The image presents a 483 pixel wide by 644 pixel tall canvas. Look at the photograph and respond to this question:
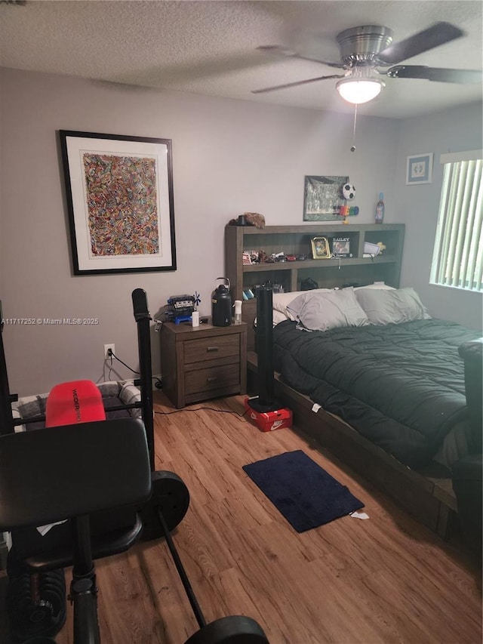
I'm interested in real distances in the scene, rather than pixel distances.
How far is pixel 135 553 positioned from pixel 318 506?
3.15 ft

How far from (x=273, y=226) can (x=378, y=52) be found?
164cm

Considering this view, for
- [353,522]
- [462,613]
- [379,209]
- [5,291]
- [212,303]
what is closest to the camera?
[462,613]

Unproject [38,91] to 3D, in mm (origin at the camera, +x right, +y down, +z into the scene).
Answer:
(-1366, -1552, 2756)

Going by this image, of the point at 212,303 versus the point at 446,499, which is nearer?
the point at 446,499

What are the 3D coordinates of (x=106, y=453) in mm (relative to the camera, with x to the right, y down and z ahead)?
(-370, 360, 1121)

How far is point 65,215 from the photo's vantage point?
300cm

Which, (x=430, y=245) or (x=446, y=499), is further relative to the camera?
(x=430, y=245)

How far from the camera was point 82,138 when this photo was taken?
9.60ft

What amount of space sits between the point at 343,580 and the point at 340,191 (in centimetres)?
334

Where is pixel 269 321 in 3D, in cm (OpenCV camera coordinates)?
(20, -1, 298)

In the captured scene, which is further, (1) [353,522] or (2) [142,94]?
(2) [142,94]

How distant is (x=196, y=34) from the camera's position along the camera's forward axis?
210 centimetres

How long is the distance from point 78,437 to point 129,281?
91.0 inches

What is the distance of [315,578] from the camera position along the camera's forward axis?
1.77m

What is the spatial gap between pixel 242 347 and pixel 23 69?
8.09 feet

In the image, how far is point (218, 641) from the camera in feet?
3.93

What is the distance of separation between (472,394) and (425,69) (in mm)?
1563

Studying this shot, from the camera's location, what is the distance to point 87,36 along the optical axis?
2.15m

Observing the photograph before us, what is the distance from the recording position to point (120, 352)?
3.41 metres

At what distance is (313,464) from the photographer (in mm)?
2568

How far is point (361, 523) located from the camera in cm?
208

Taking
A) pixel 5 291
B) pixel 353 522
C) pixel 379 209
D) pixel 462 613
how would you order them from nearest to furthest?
pixel 462 613, pixel 353 522, pixel 5 291, pixel 379 209
